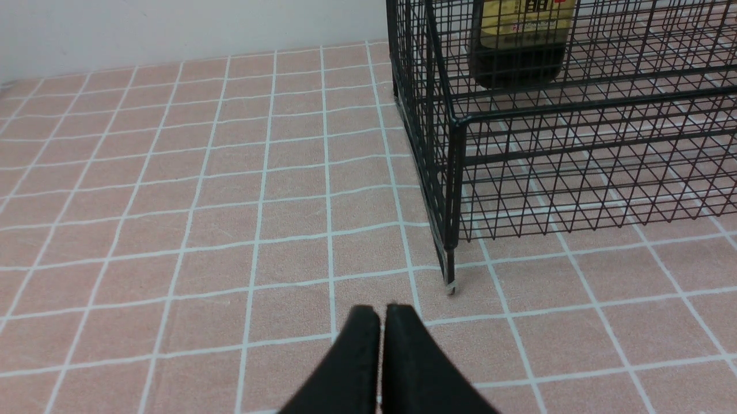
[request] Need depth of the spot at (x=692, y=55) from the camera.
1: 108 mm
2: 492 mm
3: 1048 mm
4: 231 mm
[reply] 2
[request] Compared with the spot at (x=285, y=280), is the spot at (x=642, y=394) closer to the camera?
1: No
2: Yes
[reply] 2
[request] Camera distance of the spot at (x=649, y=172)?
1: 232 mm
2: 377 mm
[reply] 2
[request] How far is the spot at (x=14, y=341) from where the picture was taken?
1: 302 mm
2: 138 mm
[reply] 1
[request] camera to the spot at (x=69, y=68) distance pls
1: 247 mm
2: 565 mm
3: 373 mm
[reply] 2
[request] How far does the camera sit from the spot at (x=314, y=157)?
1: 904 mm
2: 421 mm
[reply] 2
